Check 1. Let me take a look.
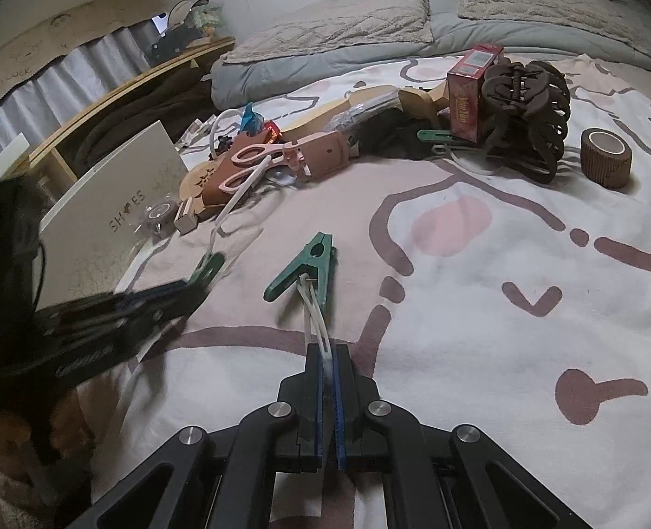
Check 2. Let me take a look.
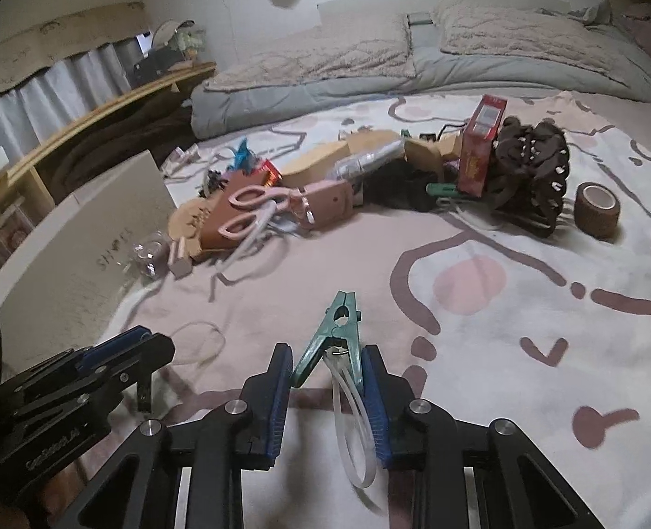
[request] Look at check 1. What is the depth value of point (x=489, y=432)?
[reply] 2.7 inches
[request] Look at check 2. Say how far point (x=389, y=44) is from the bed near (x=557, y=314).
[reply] 35.4 inches
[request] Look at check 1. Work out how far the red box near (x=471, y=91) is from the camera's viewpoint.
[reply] 5.7 inches
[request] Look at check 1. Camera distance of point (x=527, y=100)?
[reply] 4.6 inches
